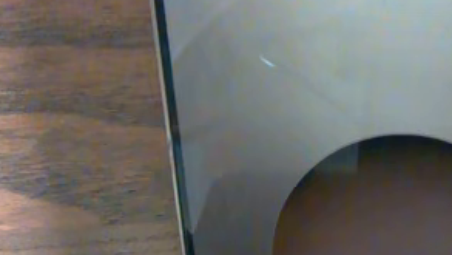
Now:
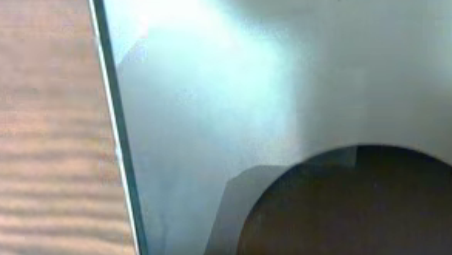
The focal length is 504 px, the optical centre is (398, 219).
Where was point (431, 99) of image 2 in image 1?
moved
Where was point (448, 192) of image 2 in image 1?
moved
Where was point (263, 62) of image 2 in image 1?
moved
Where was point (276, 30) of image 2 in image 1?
moved
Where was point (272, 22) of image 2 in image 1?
moved
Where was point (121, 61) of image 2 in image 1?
moved
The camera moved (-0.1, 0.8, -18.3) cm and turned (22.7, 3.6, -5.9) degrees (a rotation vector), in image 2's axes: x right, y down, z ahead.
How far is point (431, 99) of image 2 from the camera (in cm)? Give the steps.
Same point in image 1: it moved, so can't triangulate
Depth by eye ~ 7.1 cm
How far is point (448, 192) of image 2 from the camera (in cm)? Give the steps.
Same point in image 1: it moved, so can't triangulate
Depth by eye ~ 7.5 cm
